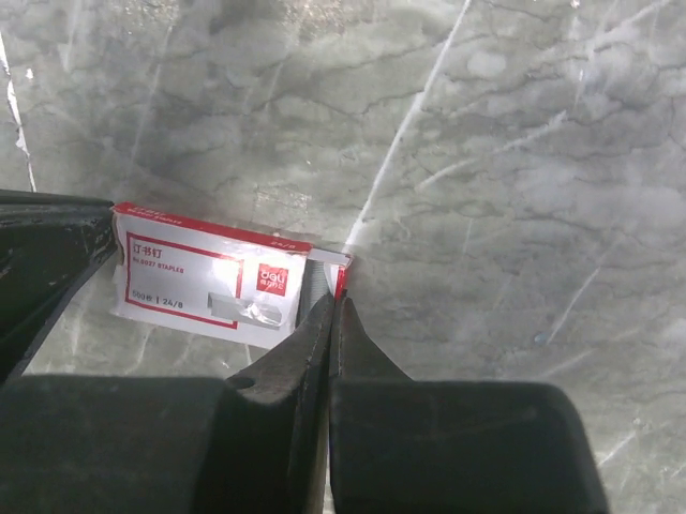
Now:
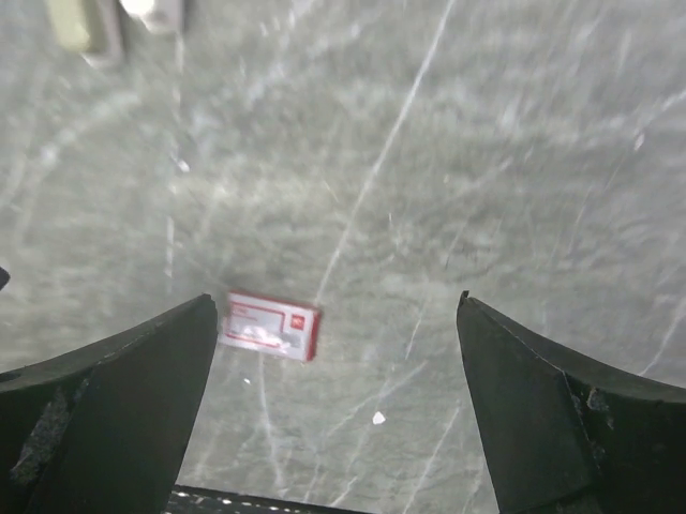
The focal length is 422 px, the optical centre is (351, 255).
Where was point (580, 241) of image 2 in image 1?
out of view
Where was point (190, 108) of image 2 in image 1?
out of view
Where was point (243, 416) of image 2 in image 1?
hidden
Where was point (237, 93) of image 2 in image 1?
out of view
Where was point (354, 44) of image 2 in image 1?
out of view
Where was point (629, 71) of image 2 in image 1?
out of view
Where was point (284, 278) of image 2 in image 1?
[285, 165]
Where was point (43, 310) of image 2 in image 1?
out of view
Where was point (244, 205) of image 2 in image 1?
out of view
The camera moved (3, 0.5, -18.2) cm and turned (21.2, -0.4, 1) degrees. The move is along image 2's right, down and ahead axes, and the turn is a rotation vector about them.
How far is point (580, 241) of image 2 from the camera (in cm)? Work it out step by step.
In image 1: out of view, so can't triangulate
Depth by eye ≈ 28.7 cm
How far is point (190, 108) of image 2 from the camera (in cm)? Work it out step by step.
In image 1: out of view, so can't triangulate
Depth by eye ≈ 32.8 cm
